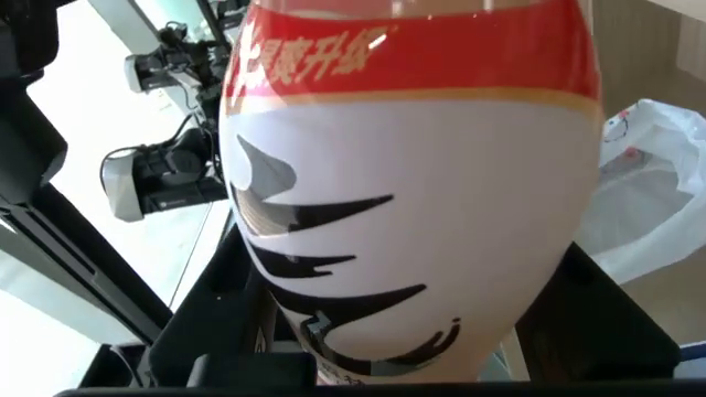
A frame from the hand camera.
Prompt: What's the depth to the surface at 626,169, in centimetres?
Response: around 58.1 cm

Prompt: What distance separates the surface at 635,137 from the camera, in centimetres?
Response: around 54.8 cm

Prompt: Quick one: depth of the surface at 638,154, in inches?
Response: around 22.2 in

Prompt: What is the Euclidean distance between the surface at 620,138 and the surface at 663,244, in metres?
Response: around 0.193 m

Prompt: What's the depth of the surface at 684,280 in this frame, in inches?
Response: around 18.6 in

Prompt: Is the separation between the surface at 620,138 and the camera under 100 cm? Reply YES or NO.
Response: YES

